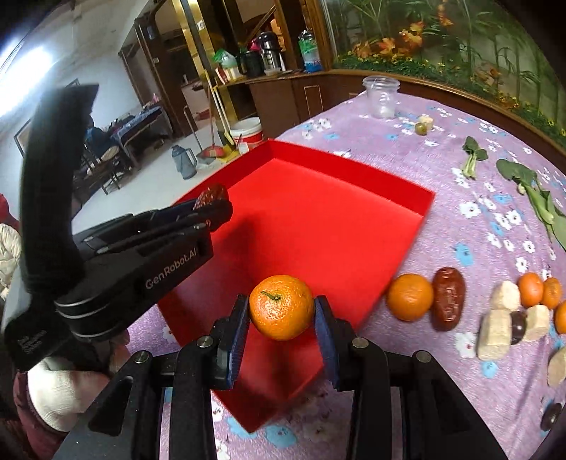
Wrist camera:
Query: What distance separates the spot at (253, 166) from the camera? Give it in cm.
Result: 29.3 cm
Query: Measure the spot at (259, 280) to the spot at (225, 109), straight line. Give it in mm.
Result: 2123 mm
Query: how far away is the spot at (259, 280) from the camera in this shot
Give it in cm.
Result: 18.4 cm
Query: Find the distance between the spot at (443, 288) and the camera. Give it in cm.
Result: 11.9 cm
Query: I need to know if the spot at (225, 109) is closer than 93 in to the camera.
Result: Yes
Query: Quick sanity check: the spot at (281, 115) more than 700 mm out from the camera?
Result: Yes
